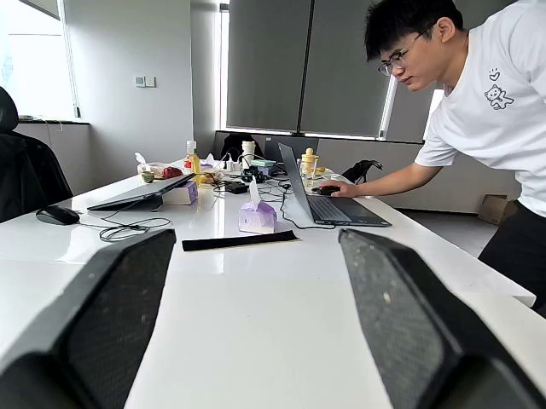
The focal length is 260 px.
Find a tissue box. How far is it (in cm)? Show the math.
Pixel: (258, 221)
Opposite edges: (239, 217), (275, 217)
Size in the image = 275 − 239 = 36 px
True size ≈ 9.7 cm
Depth = focal length × true size / size in the image = 260 × 9.7 / 36 = 70.1 cm
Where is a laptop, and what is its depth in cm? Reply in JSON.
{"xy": [325, 209], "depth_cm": 89.4}
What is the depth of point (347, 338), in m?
0.35
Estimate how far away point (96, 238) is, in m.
0.59
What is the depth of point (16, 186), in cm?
68.4
